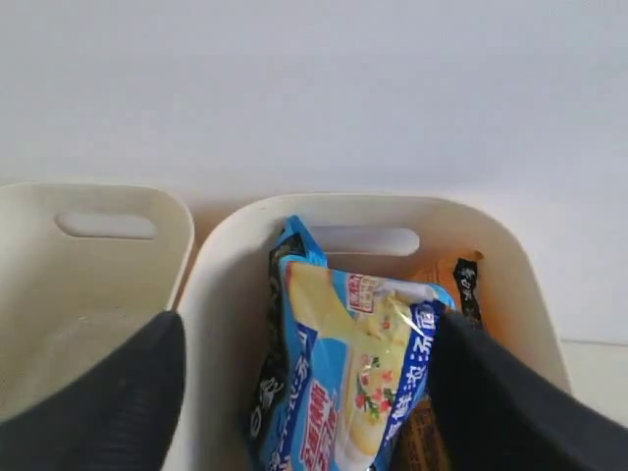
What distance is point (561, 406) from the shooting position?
3.03 inches

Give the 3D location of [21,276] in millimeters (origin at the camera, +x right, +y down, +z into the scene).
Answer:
(-213, 45, 357)

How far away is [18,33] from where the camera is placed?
24.4 cm

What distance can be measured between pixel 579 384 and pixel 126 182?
34.0cm

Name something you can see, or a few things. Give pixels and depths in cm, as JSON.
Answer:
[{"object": "blue bag", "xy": [343, 373], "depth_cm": 21.2}, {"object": "orange bag", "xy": [432, 267], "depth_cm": 29.6}]

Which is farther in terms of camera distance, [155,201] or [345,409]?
[155,201]

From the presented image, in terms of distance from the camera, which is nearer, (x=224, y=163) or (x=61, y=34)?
(x=61, y=34)

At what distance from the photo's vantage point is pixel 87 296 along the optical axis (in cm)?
39.6

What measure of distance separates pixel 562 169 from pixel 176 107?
0.680 ft

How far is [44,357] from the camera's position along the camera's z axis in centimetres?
38.5

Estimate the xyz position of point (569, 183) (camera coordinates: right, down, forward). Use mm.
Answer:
(137, -16, 260)

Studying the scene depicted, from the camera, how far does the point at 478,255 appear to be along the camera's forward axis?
28.3cm

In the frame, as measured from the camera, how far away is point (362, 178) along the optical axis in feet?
0.927

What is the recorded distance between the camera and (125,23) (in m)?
0.228

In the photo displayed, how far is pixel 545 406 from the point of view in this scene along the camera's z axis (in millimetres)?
77

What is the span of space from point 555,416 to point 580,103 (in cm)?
19.1

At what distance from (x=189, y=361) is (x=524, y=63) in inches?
8.30

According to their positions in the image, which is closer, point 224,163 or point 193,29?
point 193,29
